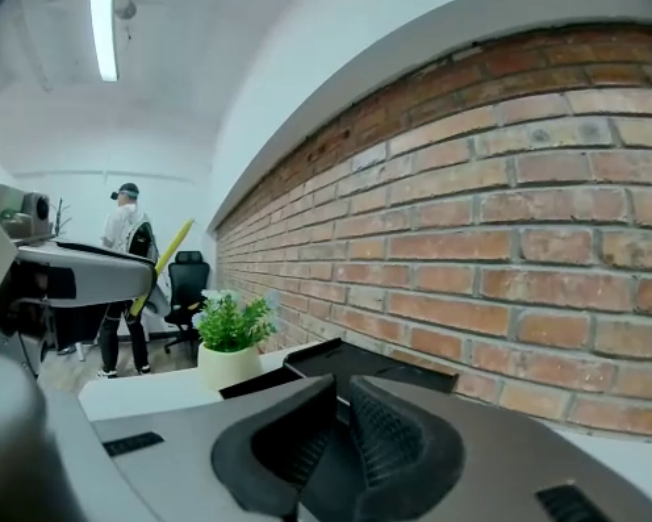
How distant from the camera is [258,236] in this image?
3.651ft

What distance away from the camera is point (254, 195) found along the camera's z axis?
47.82 inches

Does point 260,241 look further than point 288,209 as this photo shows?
Yes

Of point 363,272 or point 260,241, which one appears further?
point 260,241

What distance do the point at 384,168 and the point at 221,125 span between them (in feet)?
9.769

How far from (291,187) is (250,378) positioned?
715mm

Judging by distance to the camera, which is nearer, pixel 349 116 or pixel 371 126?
pixel 371 126

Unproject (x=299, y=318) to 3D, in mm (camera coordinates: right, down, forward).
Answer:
(-101, 213, 710)

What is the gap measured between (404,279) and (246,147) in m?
1.007

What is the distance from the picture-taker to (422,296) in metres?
0.348

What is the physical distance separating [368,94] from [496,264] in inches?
21.16

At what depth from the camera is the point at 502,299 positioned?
236mm

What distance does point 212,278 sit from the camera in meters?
2.600

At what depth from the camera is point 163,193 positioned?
2297 millimetres

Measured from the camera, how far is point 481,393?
9.26 inches

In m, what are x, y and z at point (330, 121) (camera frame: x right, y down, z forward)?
(0.010, -0.472, 0.604)

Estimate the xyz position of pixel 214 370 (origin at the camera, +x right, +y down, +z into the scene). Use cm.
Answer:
(-20.3, 19.2, 30.3)

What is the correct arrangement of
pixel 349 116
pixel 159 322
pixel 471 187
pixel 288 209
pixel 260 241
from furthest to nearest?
1. pixel 159 322
2. pixel 260 241
3. pixel 288 209
4. pixel 349 116
5. pixel 471 187

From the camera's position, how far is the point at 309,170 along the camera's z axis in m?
0.700

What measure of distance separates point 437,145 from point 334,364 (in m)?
0.455

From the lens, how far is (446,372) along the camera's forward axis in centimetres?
29.2

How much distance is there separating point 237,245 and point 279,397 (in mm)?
1629

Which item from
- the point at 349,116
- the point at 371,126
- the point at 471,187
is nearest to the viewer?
the point at 471,187
